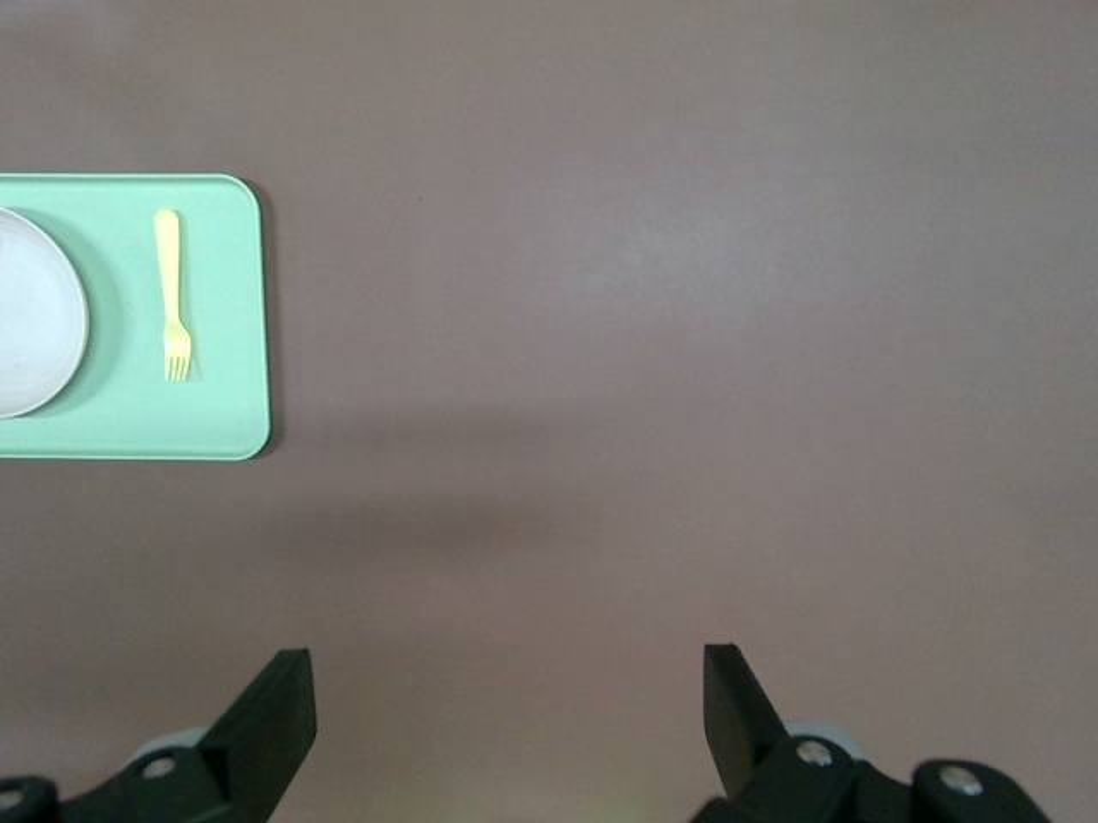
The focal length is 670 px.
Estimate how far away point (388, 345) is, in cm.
62.7
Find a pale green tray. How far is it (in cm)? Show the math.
Pixel: (115, 410)
Edges: (134, 175), (134, 458)
Apparent span = 458 - 175 = 283 px
Real span ≈ 26.8 cm
Depth = focal length × real span / apparent span = 670 × 26.8 / 283 = 63.4 cm
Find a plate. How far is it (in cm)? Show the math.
Pixel: (43, 307)
Edges: (43, 232), (43, 403)
Apparent span = 403 - 232 = 171 px
Real span ≈ 16.1 cm
Depth = focal length × real span / apparent span = 670 × 16.1 / 171 = 63.1 cm
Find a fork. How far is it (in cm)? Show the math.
Pixel: (177, 338)
Edges: (167, 209), (179, 380)
Apparent span = √((179 - 167)² + (380 - 209)²) = 171 px
Real span ≈ 15.9 cm
Depth = focal length × real span / apparent span = 670 × 15.9 / 171 = 62.3 cm
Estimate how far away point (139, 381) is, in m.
0.634
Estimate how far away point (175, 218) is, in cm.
61.0
